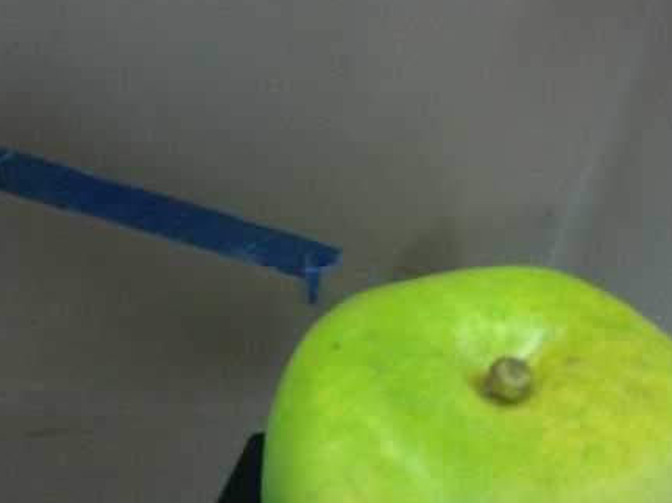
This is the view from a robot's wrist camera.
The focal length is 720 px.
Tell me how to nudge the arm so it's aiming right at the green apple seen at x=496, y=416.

0.2 centimeters to the right and 1.7 centimeters up in the tool frame.

